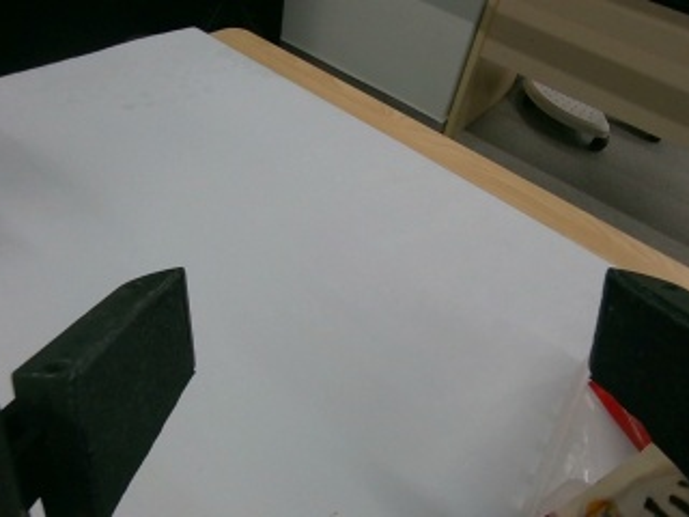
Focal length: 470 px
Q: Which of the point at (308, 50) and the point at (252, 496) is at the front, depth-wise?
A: the point at (252, 496)
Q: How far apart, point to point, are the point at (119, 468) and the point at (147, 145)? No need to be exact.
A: 432mm
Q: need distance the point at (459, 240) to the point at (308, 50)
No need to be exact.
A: 1594mm
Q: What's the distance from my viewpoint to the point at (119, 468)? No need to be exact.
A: 70mm
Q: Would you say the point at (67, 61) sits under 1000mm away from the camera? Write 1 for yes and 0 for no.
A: 1
